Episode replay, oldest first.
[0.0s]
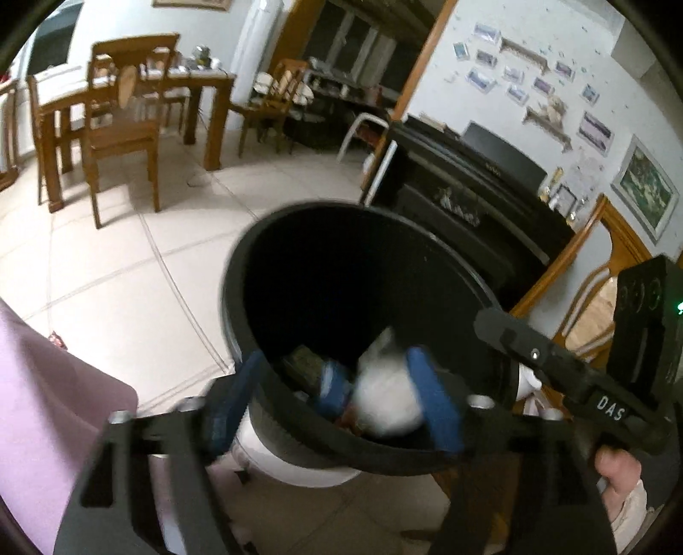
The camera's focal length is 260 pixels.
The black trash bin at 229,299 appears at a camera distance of 0.16 meters.
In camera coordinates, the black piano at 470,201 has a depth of 1.20 meters.
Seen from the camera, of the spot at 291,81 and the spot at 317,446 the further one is the spot at 291,81.
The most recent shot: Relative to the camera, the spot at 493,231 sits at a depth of 1.27 meters.
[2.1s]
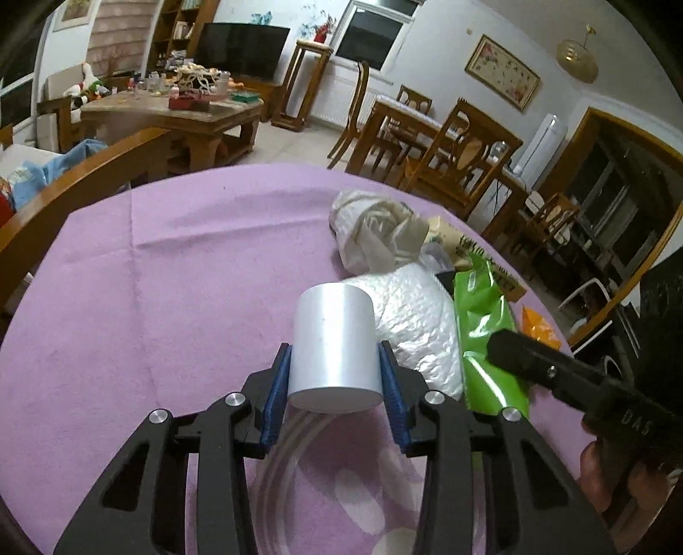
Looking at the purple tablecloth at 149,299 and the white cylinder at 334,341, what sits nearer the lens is the white cylinder.
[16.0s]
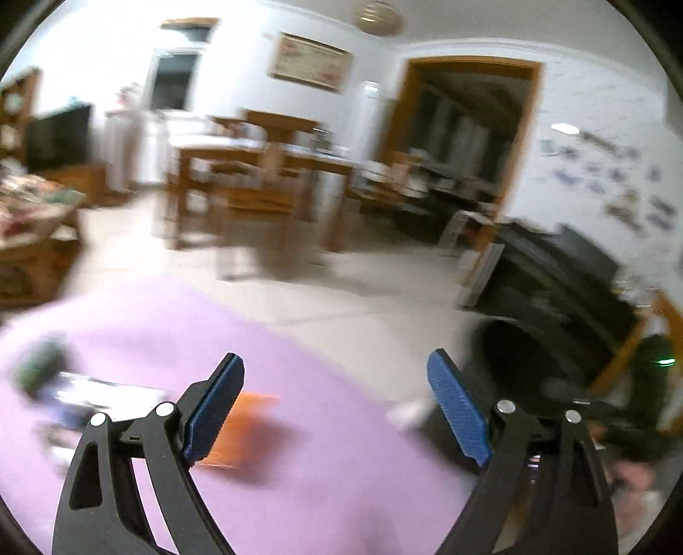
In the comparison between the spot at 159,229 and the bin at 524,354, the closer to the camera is the bin at 524,354.
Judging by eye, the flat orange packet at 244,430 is 0.17 meters from the camera.
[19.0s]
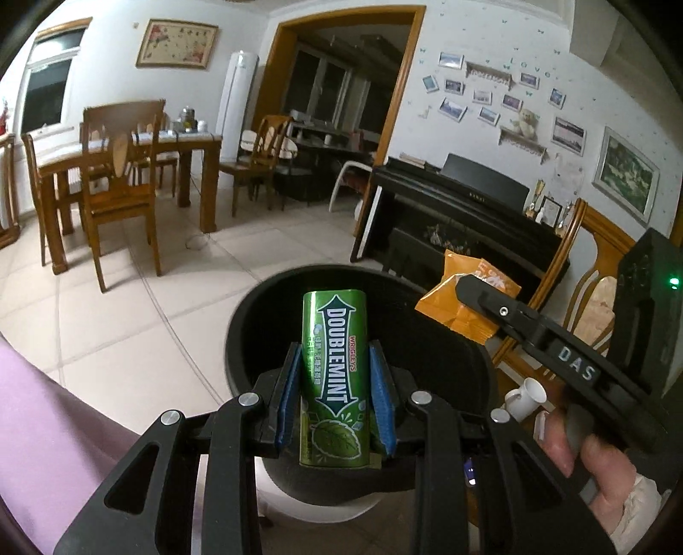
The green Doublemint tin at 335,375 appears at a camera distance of 0.10 meters.
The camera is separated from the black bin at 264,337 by 0.28 meters.
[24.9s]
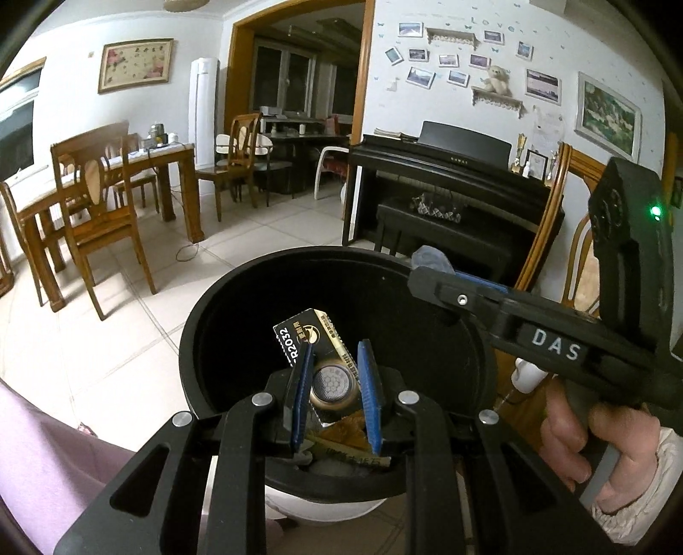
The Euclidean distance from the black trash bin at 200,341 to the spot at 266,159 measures 2.80 meters.
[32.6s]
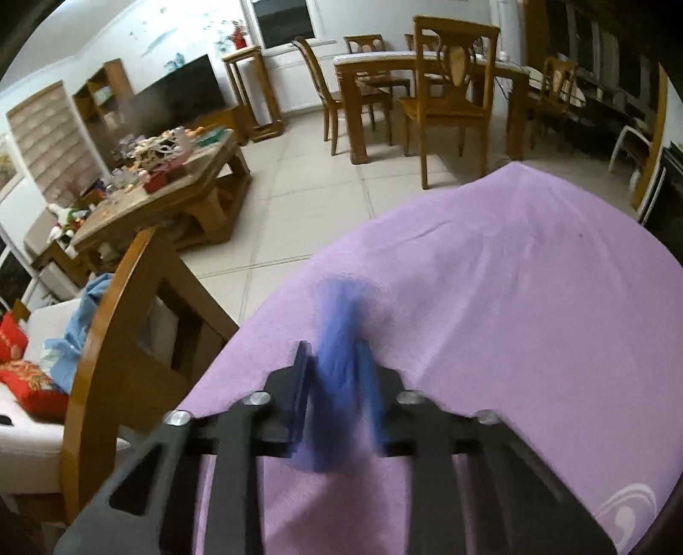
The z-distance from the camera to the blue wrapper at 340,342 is 0.12 meters.
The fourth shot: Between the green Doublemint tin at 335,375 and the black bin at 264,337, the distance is 0.20 meters.
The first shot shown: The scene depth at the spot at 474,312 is 0.28 meters.
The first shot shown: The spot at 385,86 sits 3.96 meters from the camera.
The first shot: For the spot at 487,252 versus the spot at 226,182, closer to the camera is the spot at 487,252.
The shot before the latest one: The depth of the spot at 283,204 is 2.76 meters.
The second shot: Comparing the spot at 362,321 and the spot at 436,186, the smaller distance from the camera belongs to the spot at 362,321.
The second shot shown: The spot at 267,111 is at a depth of 2.48 meters.
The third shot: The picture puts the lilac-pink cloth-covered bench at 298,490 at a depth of 0.14 meters.
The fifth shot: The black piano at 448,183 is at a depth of 1.30 meters.
